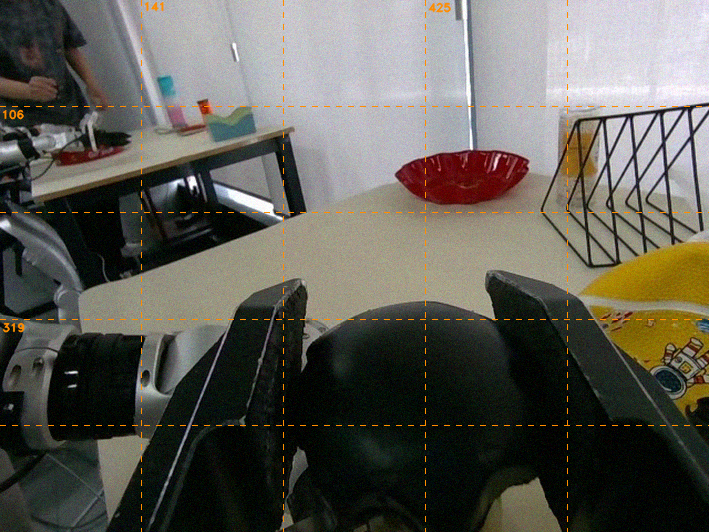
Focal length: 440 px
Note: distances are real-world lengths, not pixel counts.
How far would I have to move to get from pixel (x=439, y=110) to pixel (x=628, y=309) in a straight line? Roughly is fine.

37 in.

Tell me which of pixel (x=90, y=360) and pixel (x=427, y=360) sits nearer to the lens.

Pixel (x=427, y=360).

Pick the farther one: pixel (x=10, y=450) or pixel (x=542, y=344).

Pixel (x=10, y=450).

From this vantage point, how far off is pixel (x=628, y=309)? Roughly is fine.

9 in.

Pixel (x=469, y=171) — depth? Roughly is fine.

33 in.

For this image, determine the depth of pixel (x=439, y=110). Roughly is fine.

42 in.

